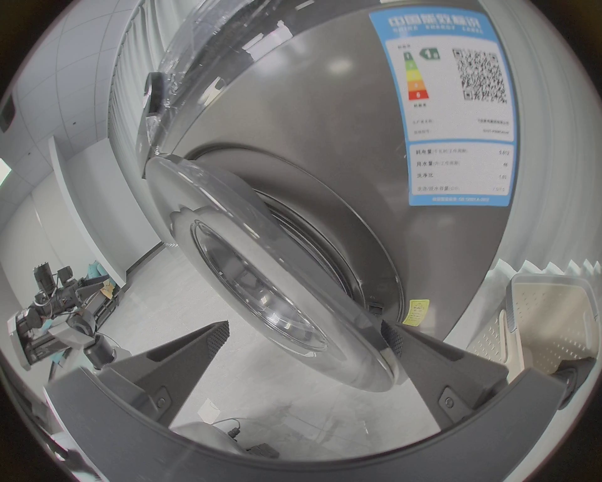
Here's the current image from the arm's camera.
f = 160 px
Operator: which is deeper the spot at (191, 120) or the spot at (347, 148)
A: the spot at (191, 120)
B: the spot at (347, 148)
Robot: A
Operator: For this image, determine the depth of the spot at (246, 338).
A: 703 mm
B: 353 mm
C: 498 mm
D: 250 mm
Robot: A
Operator: Now determine: the spot at (327, 150) or the spot at (203, 118), which is farther from the camera?
A: the spot at (203, 118)
B: the spot at (327, 150)
Robot: A
Operator: distance camera the spot at (329, 117)
A: 133 mm
B: 29 mm
C: 48 mm
D: 80 mm
Robot: D
